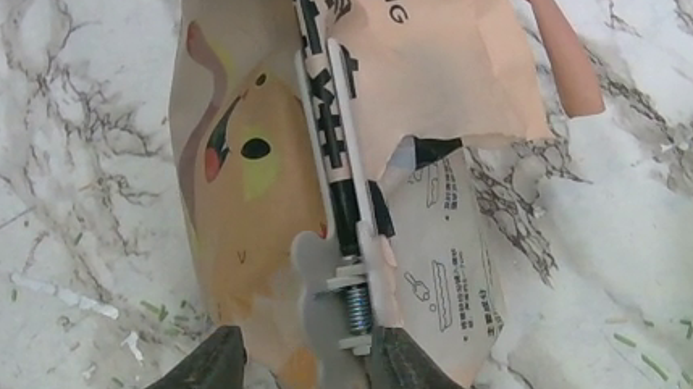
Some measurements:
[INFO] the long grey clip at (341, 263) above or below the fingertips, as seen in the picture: above
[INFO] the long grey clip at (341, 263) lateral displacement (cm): 0.9 right
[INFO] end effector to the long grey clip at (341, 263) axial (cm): 3.1
